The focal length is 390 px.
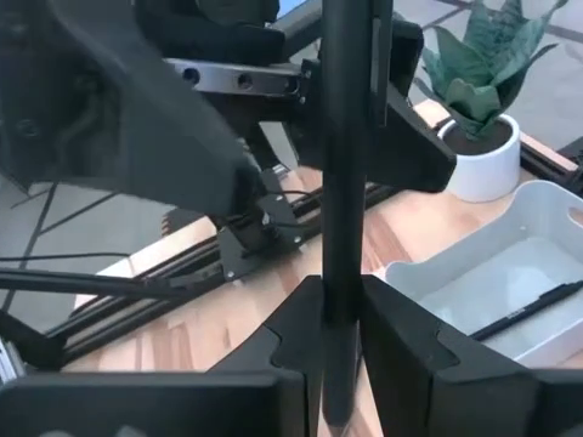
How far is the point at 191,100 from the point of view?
2.95 inches

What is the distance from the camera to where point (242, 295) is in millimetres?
556

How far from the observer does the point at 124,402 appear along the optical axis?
0.04 m

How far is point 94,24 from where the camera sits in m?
0.08

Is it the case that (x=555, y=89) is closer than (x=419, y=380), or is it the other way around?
(x=419, y=380)

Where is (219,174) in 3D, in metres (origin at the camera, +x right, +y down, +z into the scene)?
(-0.012, -0.007, 0.065)

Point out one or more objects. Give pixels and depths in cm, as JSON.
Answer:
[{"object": "black pen", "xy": [345, 170], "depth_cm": 8.1}, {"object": "shaft", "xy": [340, 273], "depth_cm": 9.1}]

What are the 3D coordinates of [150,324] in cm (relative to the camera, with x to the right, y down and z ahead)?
(-21.0, 15.8, 59.1)

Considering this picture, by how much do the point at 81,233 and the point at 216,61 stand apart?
292.9cm

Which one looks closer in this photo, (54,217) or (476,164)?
(476,164)

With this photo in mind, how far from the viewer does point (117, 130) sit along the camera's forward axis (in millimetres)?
85

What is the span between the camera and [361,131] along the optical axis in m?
0.08

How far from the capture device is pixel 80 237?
2.67 metres

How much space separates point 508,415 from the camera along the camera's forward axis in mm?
40

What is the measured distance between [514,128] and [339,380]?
460mm

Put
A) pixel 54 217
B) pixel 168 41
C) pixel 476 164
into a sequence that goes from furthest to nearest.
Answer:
pixel 54 217
pixel 476 164
pixel 168 41

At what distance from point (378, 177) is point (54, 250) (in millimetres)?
3046

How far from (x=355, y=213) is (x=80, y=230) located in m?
3.03
